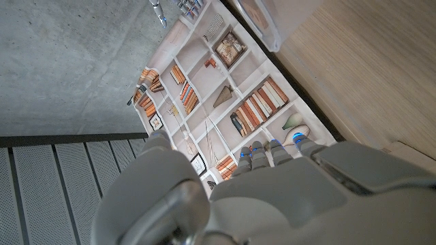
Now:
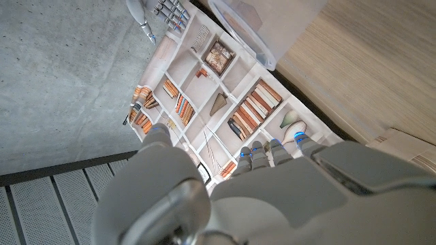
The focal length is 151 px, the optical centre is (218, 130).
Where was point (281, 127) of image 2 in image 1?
[283, 129]
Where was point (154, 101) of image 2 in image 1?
[160, 85]
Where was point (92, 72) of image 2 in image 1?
[102, 47]
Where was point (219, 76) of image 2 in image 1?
[228, 68]
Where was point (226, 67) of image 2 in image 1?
[236, 60]
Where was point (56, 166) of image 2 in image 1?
[59, 136]
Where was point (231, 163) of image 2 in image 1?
[229, 158]
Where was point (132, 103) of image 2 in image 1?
[138, 84]
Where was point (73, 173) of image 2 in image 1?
[74, 145]
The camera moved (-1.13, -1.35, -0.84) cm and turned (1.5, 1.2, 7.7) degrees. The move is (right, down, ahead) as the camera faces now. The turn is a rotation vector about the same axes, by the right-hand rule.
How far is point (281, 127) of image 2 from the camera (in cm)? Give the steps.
In image 1: (283, 129)
Lens distortion: small
With the camera's turn undone = (283, 129) rotated by (-1.5, -1.2, -7.7) degrees = (279, 125)
Disparity in x = 279 − 281 = -2 px, too small to triangulate
Depth ≈ 66.1 cm
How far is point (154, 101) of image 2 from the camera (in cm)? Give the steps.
In image 1: (160, 85)
Lens distortion: small
With the camera's turn undone = (160, 85) rotated by (-1.5, -1.2, -7.7) degrees = (151, 97)
Disparity in y = 97 − 101 = -4 px, too small to triangulate
Depth ≈ 99.0 cm
